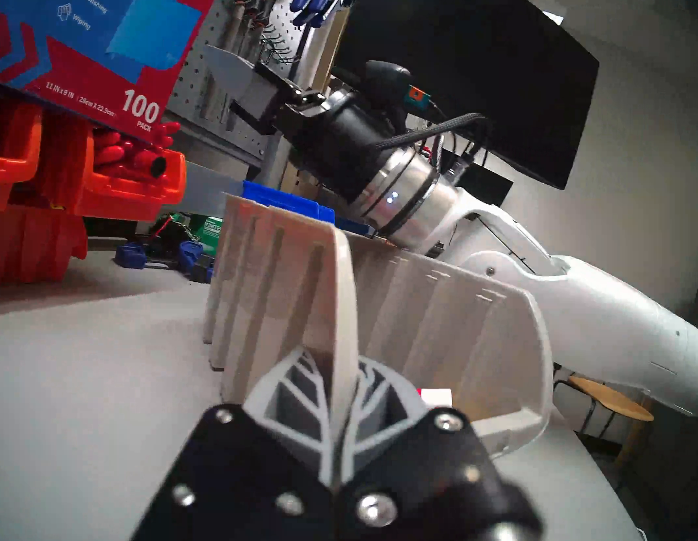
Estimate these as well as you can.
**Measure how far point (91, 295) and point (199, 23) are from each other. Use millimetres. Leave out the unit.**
266

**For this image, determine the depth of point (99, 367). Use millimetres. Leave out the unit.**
180

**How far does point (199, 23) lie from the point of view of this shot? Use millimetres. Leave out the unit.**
232

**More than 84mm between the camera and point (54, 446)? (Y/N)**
Y

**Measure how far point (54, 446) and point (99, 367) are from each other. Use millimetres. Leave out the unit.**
75

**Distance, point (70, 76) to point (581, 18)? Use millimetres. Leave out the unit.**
2964

